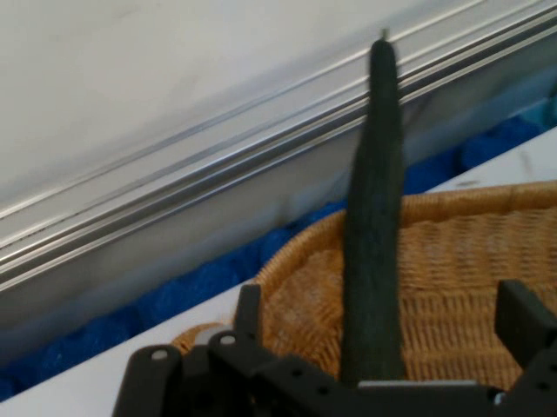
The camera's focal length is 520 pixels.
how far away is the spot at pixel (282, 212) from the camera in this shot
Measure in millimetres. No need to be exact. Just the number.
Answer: 669
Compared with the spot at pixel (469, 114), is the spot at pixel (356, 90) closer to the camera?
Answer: yes
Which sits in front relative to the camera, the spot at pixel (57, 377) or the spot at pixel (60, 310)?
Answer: spot at pixel (57, 377)
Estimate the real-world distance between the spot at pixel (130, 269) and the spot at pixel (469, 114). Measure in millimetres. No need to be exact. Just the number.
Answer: 473
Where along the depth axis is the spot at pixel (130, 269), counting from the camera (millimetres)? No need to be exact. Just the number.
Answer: 620
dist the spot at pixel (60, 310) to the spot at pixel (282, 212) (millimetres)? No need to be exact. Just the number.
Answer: 288
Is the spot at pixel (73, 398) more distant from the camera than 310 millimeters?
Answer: yes
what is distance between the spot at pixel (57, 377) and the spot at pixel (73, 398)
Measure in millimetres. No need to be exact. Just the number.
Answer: 23
